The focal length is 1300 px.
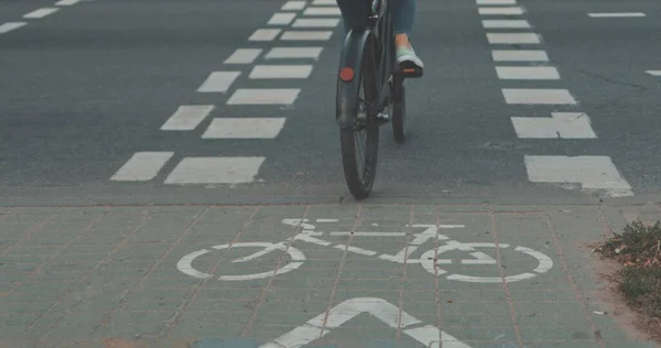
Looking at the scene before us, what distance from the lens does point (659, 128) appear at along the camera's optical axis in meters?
9.37

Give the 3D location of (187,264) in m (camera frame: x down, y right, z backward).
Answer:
(0.41, -0.65, -5.90)

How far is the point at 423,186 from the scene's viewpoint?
307 inches

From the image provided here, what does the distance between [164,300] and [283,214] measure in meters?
1.65

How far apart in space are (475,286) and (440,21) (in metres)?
10.5

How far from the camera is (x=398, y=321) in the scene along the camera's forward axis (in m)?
4.98

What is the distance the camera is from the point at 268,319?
5.04 metres

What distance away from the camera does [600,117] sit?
983 centimetres

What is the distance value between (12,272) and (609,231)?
2.86 m

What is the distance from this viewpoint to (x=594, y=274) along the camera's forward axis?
5594 millimetres

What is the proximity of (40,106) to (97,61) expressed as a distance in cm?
245

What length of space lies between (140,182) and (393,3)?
1.91 metres

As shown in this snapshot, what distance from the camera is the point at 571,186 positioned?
7656 millimetres

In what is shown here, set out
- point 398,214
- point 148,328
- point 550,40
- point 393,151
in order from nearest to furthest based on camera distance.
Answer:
point 148,328, point 398,214, point 393,151, point 550,40

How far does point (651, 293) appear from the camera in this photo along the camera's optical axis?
5020 mm

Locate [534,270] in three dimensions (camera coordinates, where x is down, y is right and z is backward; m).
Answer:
(0.42, 0.89, -5.67)

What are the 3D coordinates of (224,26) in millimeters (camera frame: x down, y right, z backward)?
(-1756, -1269, -15555)

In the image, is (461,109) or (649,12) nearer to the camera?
(461,109)

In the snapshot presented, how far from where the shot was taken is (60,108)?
10.7 m

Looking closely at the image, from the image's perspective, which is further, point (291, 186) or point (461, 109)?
point (461, 109)

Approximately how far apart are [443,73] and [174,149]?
368 centimetres

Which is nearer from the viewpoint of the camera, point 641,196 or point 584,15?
point 641,196

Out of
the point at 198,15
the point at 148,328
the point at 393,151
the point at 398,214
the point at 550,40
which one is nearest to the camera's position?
the point at 148,328
